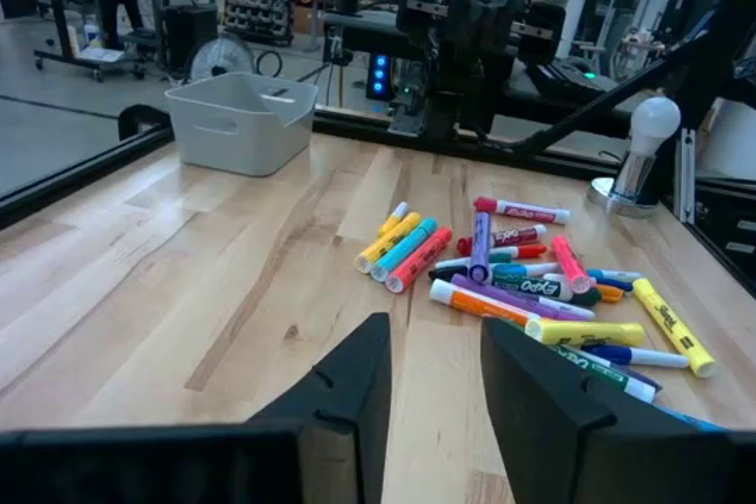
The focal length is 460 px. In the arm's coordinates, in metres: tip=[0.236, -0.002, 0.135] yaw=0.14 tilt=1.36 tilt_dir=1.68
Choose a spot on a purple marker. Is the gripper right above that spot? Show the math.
Purple marker: pixel (478, 272)
Where the gripper would land: below the image
Error right in the image ≈ 0.078 m
Error up in the image ≈ 0.256 m
Image right, in the arm's axes = (cos(yaw), sin(yaw)) = (cos(0.14), sin(0.14)) = (0.990, 0.140)
Image up, in the arm's axes = (-sin(yaw), cos(yaw)) = (-0.140, 0.990)
Move = error right × image right + error up × image up = 0.078 × (0.990, 0.140) + 0.256 × (-0.140, 0.990) = (0.041, 0.264) m
New position = tip + move = (0.236, -0.002) + (0.041, 0.264) = (0.277, 0.262) m
Length of the move = √(0.041² + 0.264²) = 0.267 m
Lined up (within 0.02 m)? 0.267 ≥ 0.02, so no
